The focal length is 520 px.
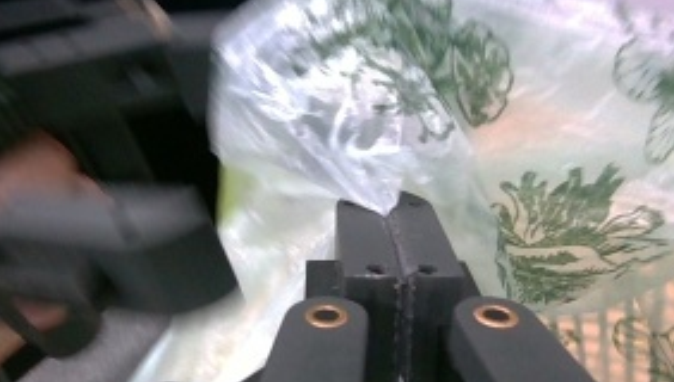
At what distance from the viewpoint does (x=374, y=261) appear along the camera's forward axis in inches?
3.37

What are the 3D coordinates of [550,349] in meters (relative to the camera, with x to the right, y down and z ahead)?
(0.026, 0.020, 0.064)

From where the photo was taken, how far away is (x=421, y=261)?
0.084 metres

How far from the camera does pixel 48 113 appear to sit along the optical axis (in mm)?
150

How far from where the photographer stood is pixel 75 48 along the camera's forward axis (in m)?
0.151

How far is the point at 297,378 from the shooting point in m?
0.060

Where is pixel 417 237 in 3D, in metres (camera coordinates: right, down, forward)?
(0.014, 0.008, 0.091)

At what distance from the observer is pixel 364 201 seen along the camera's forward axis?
11.5 cm

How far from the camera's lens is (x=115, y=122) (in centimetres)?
15.9

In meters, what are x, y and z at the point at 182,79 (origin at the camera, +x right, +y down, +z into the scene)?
(-0.047, -0.034, 0.160)

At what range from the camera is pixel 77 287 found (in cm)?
8.9

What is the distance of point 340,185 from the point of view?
120mm
